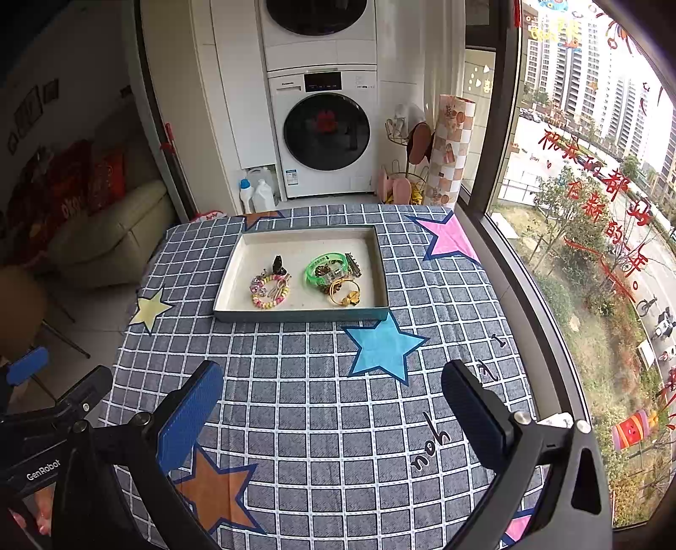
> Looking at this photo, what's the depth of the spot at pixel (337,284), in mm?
Estimated at 450 millimetres.
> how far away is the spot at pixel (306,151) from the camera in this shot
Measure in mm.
I'd say 1388 millimetres.
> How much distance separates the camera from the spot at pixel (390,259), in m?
The depth is 0.509 metres.
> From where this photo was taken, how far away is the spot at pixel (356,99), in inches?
The spot at pixel (356,99) sits about 45.4 inches away.
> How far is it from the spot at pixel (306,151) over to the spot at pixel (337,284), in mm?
I get 1247 millimetres.
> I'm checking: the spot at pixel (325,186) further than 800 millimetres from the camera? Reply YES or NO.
YES.
